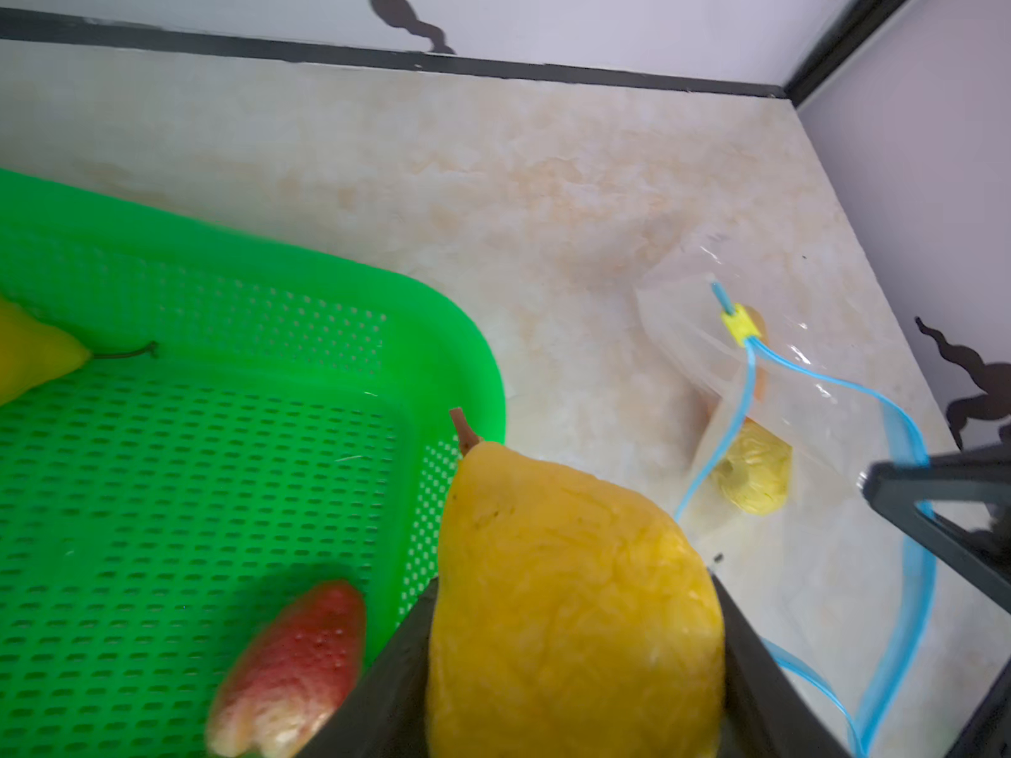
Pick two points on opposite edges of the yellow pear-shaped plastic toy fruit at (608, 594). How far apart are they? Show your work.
True size ≈ 4.6 cm
Opposite edges: (439, 583), (718, 602)
Size in the image = √((718 − 439)² + (602 − 583)²) = 280 px
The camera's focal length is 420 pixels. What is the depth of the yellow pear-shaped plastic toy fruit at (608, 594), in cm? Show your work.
Depth = focal length × true size / size in the image = 420 × 4.6 / 280 = 6.9 cm
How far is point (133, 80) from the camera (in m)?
0.28
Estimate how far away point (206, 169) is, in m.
0.29
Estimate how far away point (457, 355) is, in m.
0.23
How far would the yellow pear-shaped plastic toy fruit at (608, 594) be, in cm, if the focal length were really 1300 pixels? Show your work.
Depth = focal length × true size / size in the image = 1300 × 4.6 / 280 = 21.4 cm
